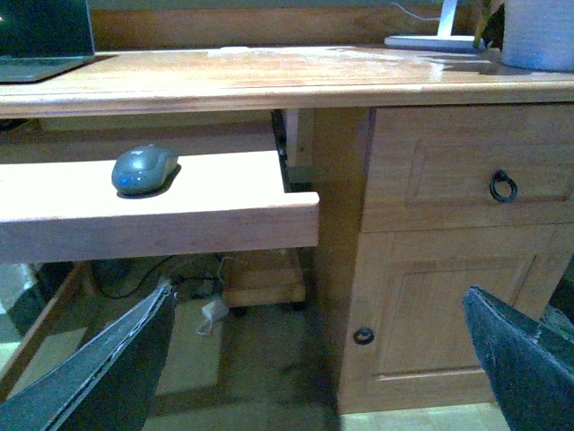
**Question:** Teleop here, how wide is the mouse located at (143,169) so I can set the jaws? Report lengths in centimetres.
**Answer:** ~6cm

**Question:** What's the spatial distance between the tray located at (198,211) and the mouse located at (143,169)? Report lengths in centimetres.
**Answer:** ~9cm

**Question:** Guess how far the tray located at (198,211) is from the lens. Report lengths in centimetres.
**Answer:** ~31cm

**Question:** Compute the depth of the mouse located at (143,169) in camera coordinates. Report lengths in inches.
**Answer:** ~14in

